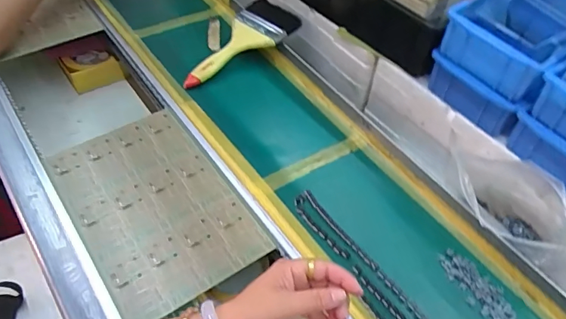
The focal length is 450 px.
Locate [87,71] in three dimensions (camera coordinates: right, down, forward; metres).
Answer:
(-0.370, -0.165, 0.888)

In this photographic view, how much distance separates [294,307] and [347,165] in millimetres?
278

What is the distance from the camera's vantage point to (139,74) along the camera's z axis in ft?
2.547

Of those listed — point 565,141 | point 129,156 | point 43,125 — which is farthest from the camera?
point 43,125

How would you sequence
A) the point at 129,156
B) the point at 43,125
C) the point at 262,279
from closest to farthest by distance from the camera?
1. the point at 262,279
2. the point at 129,156
3. the point at 43,125

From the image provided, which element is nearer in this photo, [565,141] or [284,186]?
[565,141]

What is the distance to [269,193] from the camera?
1.938 ft

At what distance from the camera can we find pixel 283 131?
2.245ft

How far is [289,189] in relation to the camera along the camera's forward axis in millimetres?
593

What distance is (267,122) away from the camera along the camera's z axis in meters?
0.691

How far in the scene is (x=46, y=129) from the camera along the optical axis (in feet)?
2.739

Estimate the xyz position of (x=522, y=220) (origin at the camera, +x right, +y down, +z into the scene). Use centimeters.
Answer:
(31.0, 7.9, 57.4)

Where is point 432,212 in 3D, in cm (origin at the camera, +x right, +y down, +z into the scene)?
(19.3, 6.9, 57.8)

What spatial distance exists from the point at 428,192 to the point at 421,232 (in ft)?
0.201

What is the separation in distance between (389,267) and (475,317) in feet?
0.349

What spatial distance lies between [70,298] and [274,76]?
1.420 ft

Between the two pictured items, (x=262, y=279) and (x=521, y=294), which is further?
(x=521, y=294)

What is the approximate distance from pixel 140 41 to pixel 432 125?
1.682ft

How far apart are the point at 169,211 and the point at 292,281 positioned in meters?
0.248

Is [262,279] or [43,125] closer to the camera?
[262,279]

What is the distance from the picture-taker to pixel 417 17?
1.863 feet

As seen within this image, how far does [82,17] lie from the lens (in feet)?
2.765

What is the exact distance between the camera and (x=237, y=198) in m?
0.596
